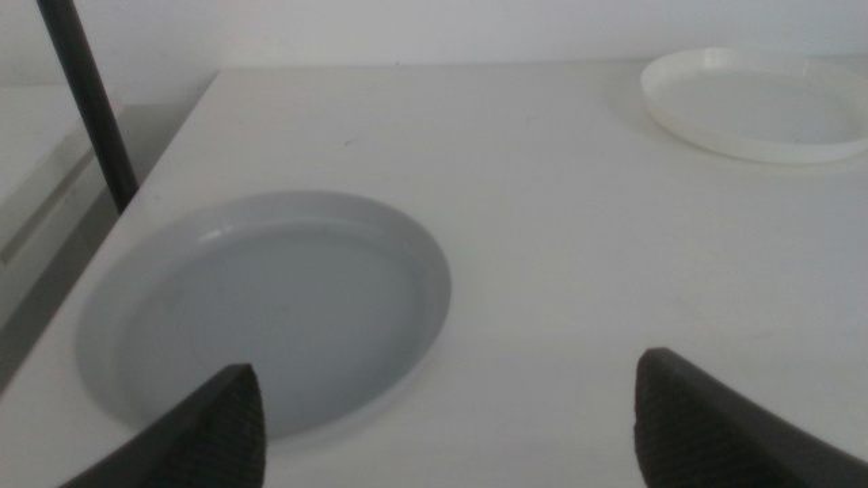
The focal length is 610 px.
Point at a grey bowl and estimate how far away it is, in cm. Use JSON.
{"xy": [265, 311], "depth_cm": 33.1}
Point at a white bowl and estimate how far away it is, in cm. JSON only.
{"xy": [760, 100], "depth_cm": 53.6}
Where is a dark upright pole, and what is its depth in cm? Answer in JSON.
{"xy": [88, 100], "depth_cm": 39.0}
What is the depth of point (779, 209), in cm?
39.7
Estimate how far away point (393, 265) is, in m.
0.362
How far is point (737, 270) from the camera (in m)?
0.350
